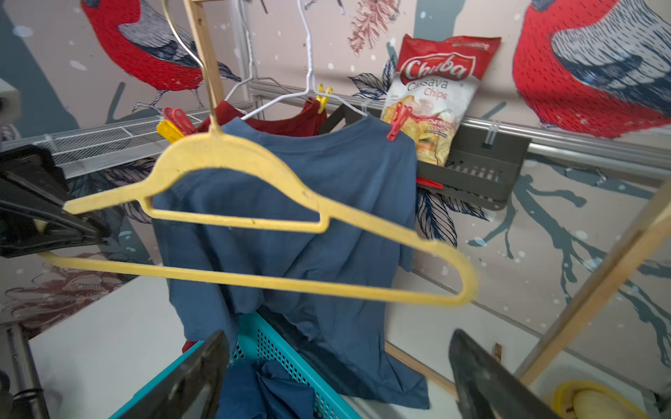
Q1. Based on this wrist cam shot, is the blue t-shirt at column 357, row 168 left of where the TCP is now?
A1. No

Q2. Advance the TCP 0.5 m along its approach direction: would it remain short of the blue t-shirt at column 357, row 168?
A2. No

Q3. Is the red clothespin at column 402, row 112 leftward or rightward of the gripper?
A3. To line up with the red clothespin at column 402, row 112, the gripper must shift right.

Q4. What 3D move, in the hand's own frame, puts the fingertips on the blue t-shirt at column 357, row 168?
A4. Using the gripper's own axes, the move from the fingertips to the blue t-shirt at column 357, row 168 is 0.031 m right, 0.030 m down and 0.306 m forward.

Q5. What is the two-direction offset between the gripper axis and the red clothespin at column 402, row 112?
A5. The alignment correction needed for the red clothespin at column 402, row 112 in the tool frame is 0.099 m right and 0.047 m up.

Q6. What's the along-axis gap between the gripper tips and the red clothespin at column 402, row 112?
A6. The along-axis distance from the fingertips to the red clothespin at column 402, row 112 works out to 0.329 m.

